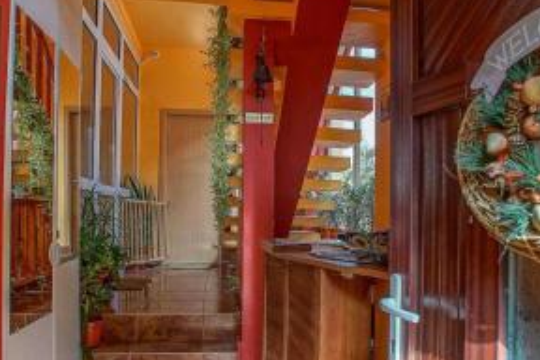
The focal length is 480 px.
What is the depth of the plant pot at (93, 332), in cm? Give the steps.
Endpoints: (95, 320), (92, 348)
Real span ≈ 20.3 cm
Apparent span = √((95 − 92)² + (348 − 320)²) = 28 px
Distance from the camera = focal length × real span / apparent span = 480 × 20.3 / 28 = 348.0 cm
